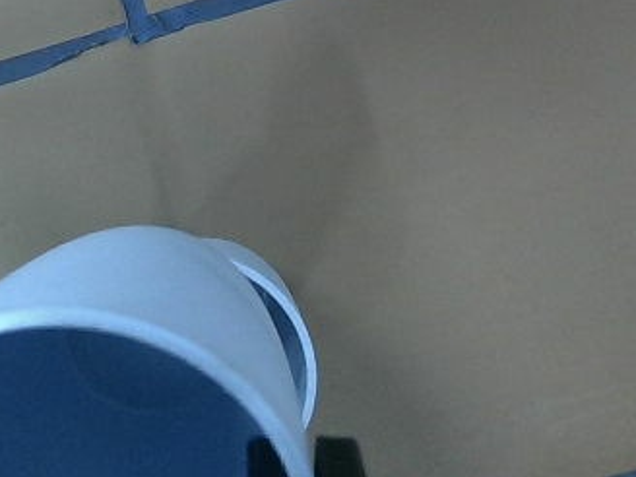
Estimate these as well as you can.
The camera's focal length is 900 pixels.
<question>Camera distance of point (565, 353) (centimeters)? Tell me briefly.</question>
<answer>Approximately 38.3 cm.</answer>
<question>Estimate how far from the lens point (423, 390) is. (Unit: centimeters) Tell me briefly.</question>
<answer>Looks like 38.4 cm.</answer>
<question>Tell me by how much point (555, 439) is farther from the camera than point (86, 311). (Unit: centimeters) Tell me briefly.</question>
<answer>About 25.3 cm.</answer>
